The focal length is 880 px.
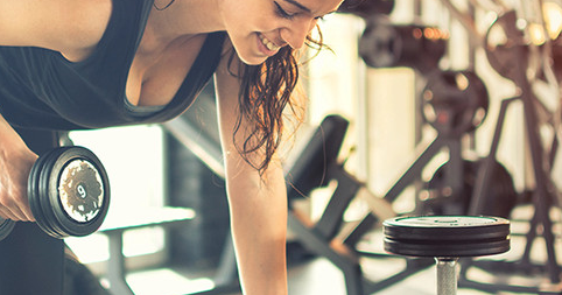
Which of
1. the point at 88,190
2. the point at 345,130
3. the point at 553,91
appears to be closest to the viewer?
the point at 88,190

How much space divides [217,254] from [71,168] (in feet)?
10.6

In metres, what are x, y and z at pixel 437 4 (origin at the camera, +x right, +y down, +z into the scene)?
(1.12, -1.02, 6.31)

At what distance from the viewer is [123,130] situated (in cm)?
422

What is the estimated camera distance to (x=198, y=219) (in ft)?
14.3

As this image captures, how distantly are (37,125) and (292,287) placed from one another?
8.21 feet

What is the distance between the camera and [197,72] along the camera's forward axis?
1.51m

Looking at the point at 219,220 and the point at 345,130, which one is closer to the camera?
the point at 345,130

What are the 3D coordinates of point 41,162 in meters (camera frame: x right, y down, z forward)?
(-0.34, 0.02, 1.21)

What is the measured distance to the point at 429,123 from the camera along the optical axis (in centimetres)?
407

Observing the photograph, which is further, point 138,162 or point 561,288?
point 138,162

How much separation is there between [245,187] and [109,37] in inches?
15.0

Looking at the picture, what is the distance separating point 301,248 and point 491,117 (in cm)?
277

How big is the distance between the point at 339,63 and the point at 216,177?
1831 mm

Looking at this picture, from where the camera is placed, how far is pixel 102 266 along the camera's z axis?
13.4 feet

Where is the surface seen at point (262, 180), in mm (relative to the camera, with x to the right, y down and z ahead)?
(-32, 57, 1541)

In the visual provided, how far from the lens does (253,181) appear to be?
1.55 meters

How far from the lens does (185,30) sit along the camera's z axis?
1.44 m

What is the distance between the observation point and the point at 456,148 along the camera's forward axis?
416cm

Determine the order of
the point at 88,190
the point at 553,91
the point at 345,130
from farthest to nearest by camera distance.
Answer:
the point at 553,91 → the point at 345,130 → the point at 88,190

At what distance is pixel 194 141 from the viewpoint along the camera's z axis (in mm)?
3225

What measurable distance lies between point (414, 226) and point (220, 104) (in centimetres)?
42
